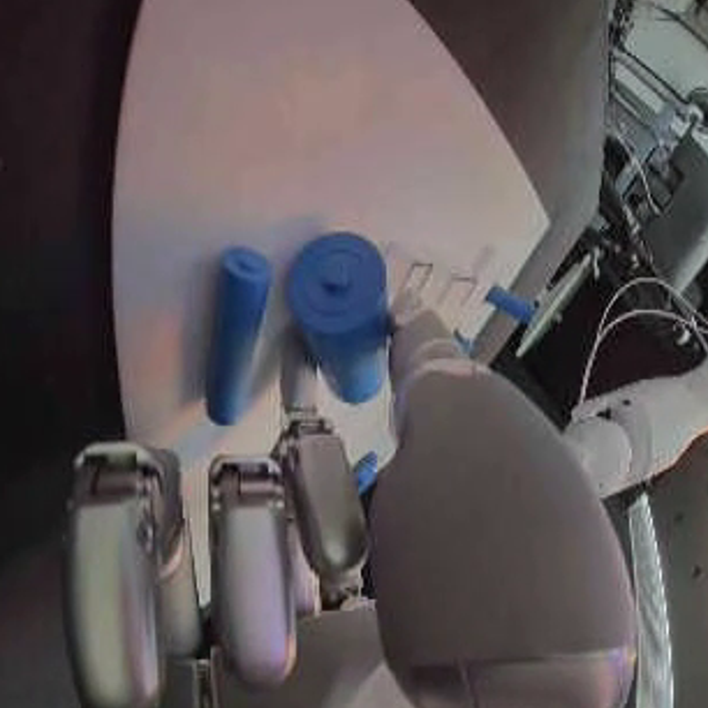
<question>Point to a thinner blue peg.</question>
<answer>[239, 334]</answer>
